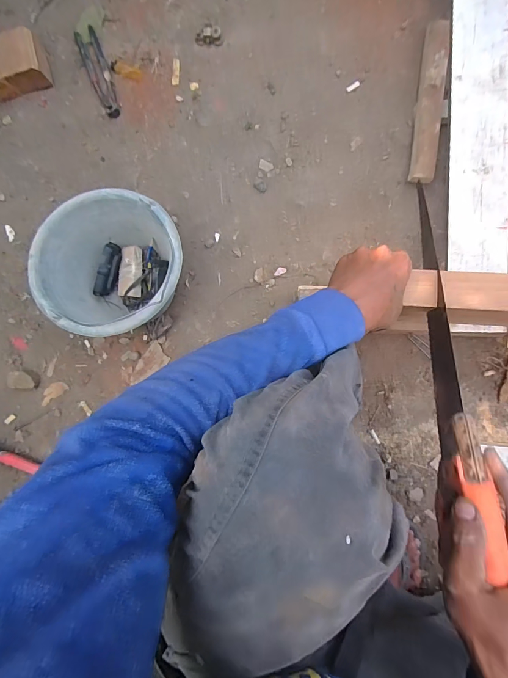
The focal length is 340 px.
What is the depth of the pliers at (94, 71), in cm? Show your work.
Edge pixels: (79, 32), (114, 118)
True size across the line of sight ~ 20.6 cm
Size in pixels = sqrt((114 - 79)**2 + (118 - 32)**2) = 93 px
Distance from the camera = focal length * true size / size in pixels = 340 * 20.6 / 93 = 75.3 cm
